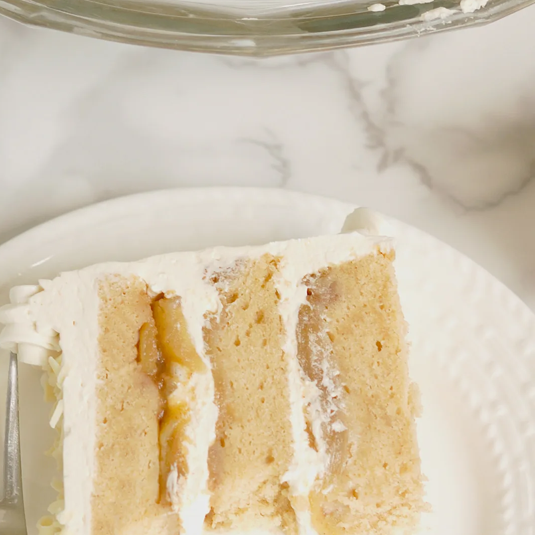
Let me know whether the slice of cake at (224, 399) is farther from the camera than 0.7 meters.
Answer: No.
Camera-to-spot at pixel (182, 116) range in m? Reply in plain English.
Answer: Depth: 0.480 meters.
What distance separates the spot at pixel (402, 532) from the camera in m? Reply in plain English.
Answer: 0.424 meters or so.
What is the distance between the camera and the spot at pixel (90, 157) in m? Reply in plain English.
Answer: It's about 0.472 meters away.
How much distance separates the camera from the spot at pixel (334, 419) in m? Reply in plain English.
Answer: I'd estimate 0.423 meters.
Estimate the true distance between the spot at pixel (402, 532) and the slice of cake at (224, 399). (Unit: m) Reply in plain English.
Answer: It comes to 0.066 meters.
